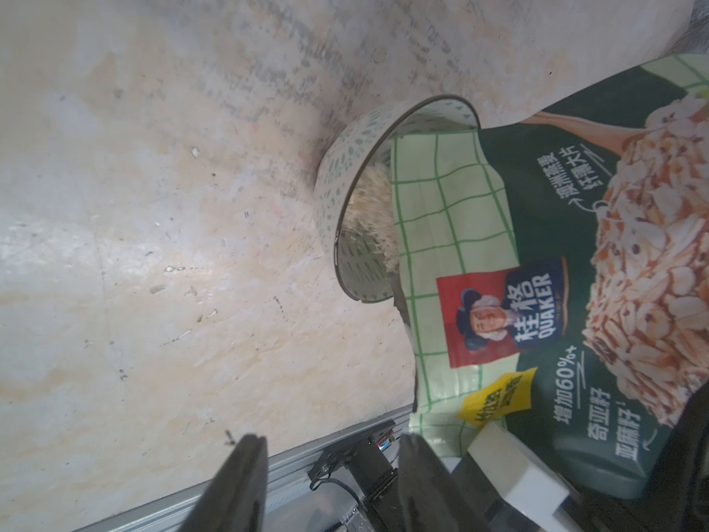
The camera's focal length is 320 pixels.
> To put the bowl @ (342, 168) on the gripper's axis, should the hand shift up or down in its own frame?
Up.
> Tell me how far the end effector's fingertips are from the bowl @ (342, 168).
10.4 cm.
